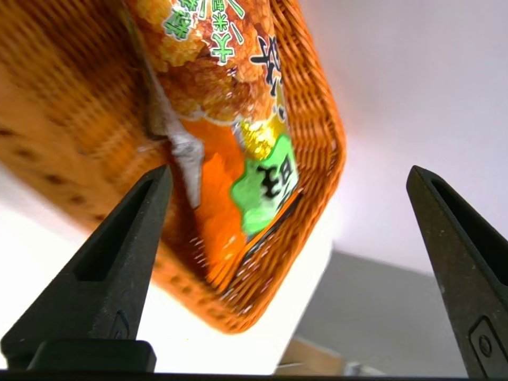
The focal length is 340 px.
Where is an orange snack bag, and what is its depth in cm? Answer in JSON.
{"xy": [207, 41], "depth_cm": 17.0}
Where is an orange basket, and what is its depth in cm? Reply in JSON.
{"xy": [29, 75], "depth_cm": 18.5}
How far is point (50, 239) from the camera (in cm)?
21.7
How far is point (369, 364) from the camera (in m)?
0.722
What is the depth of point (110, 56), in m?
0.217
